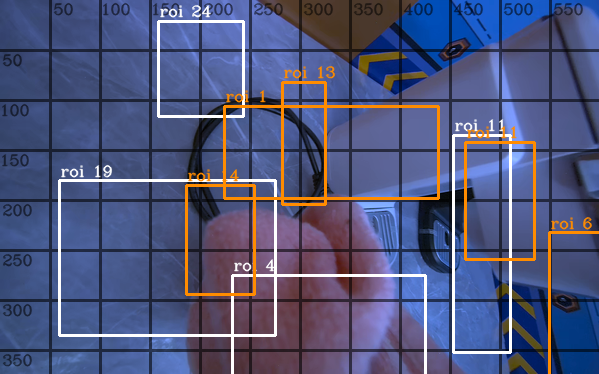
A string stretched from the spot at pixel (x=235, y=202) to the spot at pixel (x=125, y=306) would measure 0.12 meters.
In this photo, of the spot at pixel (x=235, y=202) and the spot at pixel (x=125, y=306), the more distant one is the spot at pixel (x=235, y=202).
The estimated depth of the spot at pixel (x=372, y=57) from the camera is 0.40 meters.
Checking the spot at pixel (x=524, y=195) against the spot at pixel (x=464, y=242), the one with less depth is the spot at pixel (x=524, y=195).
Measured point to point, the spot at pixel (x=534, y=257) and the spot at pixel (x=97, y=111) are 0.35 meters apart.
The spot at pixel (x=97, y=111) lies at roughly 0.17 meters from the camera.
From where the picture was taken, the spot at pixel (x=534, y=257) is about 0.15 meters away.
